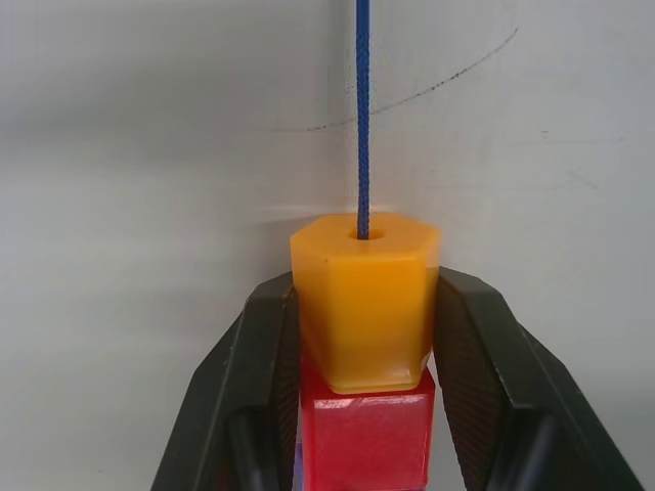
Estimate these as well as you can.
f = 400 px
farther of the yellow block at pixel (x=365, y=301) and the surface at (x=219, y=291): surface at (x=219, y=291)
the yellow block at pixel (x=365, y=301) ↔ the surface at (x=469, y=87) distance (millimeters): 55
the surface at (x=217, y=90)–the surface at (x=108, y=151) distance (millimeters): 30
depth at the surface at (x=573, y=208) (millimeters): 102
